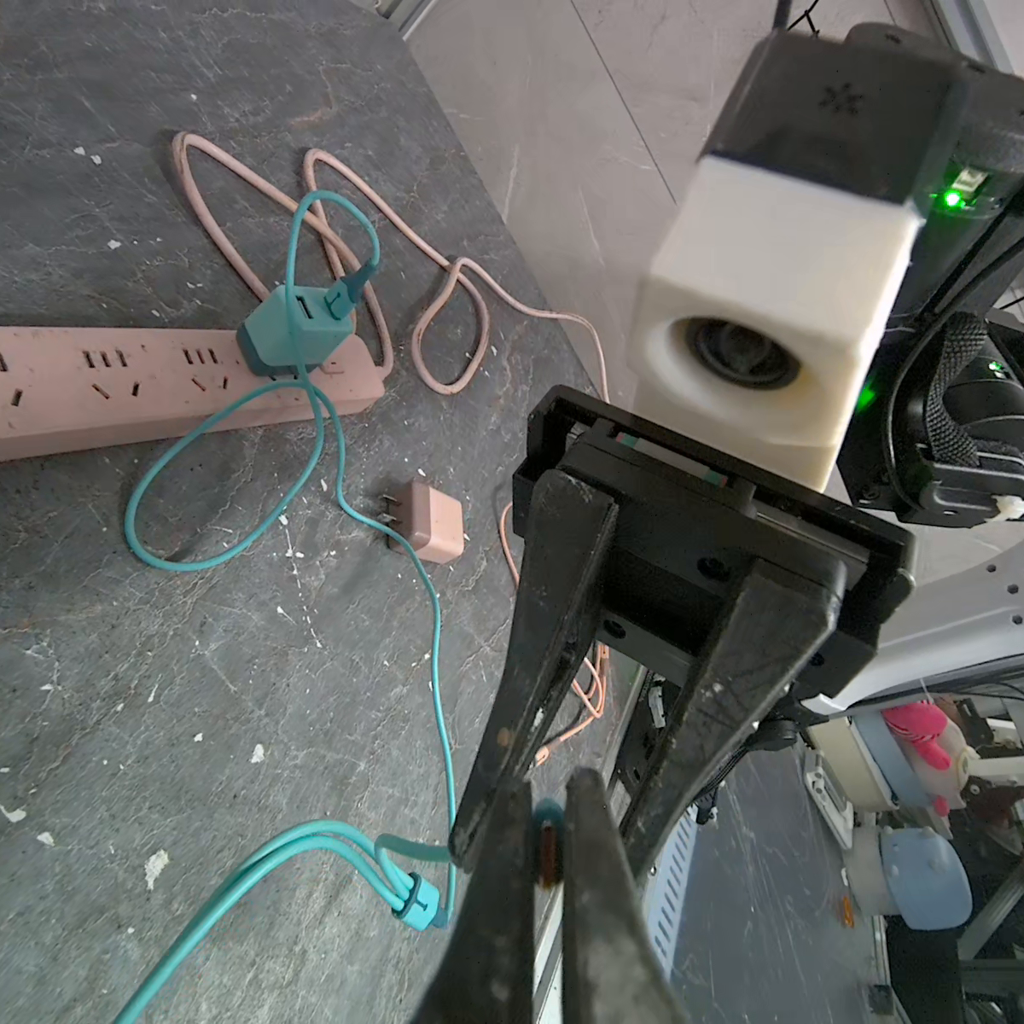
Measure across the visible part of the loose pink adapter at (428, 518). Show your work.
True span ≈ 5.9 cm
Endpoints: (397, 486), (462, 553)
Span in pixels = √((462 − 397)² + (553 − 486)²) = 93 px
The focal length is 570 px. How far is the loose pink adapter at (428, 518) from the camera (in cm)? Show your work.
Distance from the camera = focal length × true span / span in pixels = 570 × 5.9 / 93 = 36.2 cm
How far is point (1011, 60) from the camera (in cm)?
53.5
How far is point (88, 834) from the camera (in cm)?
20.9
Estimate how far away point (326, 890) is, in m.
0.265
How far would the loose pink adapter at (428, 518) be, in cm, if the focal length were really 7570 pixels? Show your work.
Distance from the camera = focal length × true span / span in pixels = 7570 × 5.9 / 93 = 480.2 cm
